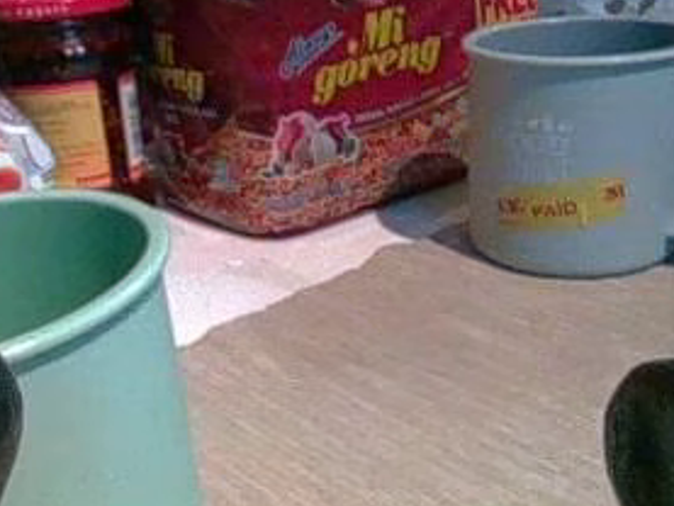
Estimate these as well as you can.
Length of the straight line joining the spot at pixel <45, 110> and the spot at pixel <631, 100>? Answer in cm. 22.7cm
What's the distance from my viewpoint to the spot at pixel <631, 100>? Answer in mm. 343mm
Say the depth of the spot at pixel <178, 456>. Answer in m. 0.211m
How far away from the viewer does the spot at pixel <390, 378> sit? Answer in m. 0.315m
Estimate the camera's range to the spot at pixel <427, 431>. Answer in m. 0.287m
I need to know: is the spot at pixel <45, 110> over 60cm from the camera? no
